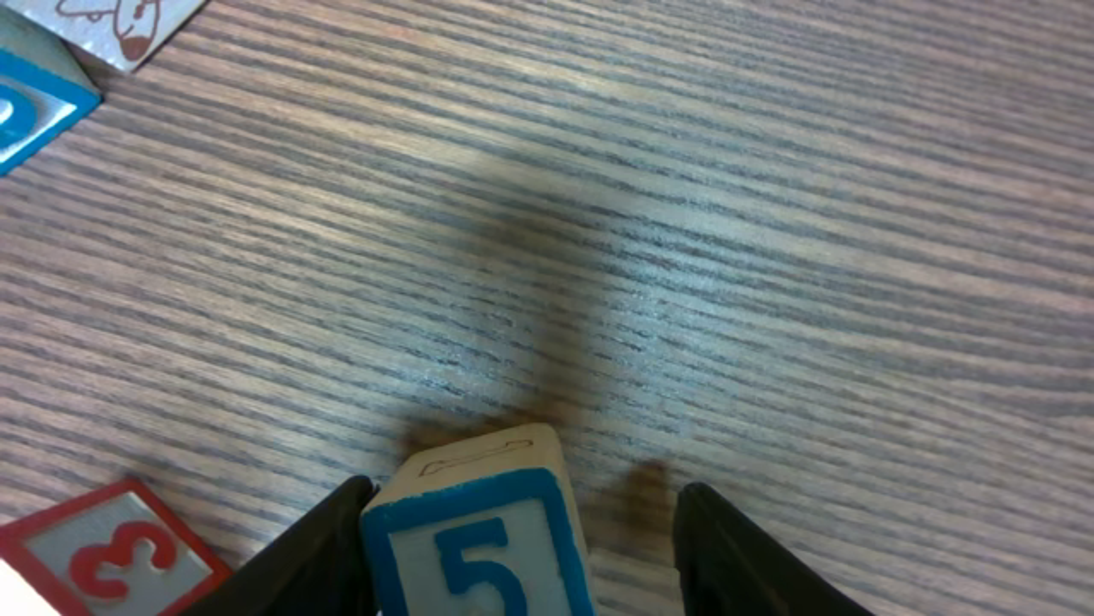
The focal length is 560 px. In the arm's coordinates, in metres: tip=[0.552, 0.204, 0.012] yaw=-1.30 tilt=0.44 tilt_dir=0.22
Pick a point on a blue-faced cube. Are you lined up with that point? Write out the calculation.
Blue-faced cube: at (469, 524)
Where the gripper would land: (540, 509)
Gap right in the picture ≈ -0.010 m
Gap up in the picture ≈ 0.005 m, ignoring height (the point only appears below the landing spot because of the viewpoint)
Picture right, in the arm's axes = (cos(yaw), sin(yaw)) = (cos(-1.30), sin(-1.30)) = (0.267, -0.964)
Picture up, in the arm's axes = (-sin(yaw), cos(yaw)) = (0.964, 0.267)
Move = gap right · picture right + gap up · picture up = -0.010 · (0.267, -0.964) + 0.005 · (0.964, 0.267) = (0.002, 0.011) m
Goal = tip + move = (0.552, 0.204) + (0.002, 0.011) = (0.554, 0.215) m
Distance to move = √(0.002² + 0.011²) = 0.011 m
Lined up (within 0.02 m)? 0.011 < 0.02, so yes
